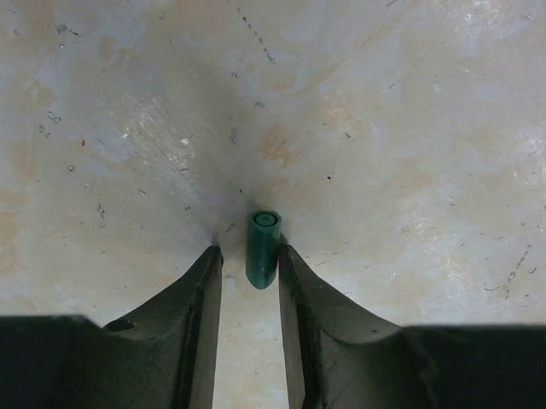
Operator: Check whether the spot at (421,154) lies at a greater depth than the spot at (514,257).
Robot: No.
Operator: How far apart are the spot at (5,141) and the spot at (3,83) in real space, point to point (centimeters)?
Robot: 2.1cm.
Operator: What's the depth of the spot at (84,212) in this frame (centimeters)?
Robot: 13.7cm.
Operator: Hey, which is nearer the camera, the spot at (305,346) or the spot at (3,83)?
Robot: The spot at (305,346).
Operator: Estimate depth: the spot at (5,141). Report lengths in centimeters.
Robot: 11.9cm.
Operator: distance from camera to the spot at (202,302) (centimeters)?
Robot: 8.7cm.
